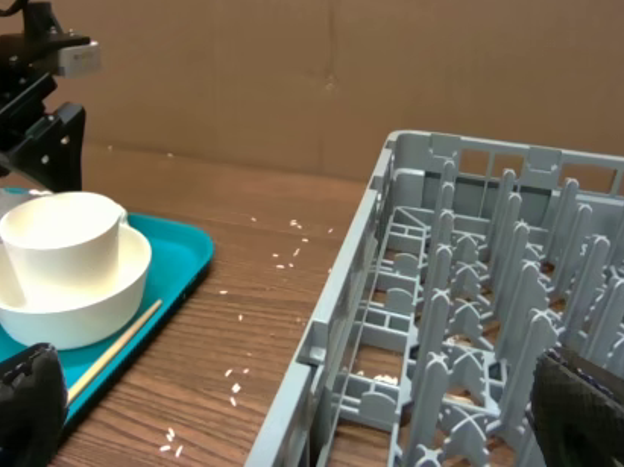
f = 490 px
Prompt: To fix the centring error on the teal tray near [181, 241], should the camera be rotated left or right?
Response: left

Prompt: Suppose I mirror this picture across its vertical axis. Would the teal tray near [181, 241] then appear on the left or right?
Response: right

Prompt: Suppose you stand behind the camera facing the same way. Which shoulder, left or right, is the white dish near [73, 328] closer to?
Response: left

